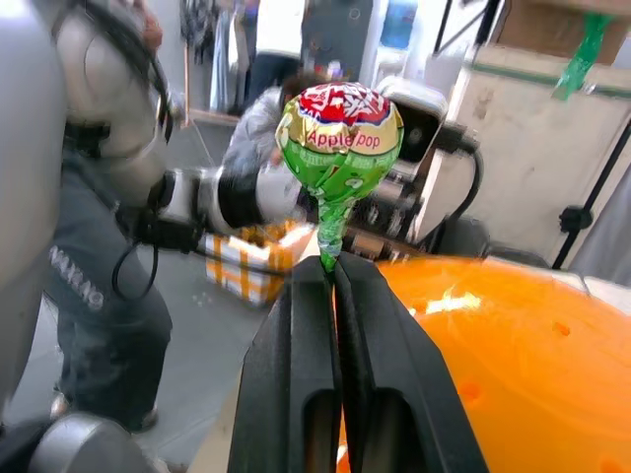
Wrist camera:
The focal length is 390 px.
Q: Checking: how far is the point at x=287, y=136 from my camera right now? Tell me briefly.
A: 92mm.
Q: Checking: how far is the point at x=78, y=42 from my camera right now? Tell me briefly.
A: 224mm.
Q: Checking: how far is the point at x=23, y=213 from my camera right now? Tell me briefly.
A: 214mm.
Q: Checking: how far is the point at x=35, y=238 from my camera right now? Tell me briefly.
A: 230mm.
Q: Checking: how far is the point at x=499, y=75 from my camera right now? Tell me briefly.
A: 943mm.
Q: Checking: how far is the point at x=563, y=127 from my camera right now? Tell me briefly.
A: 970mm.
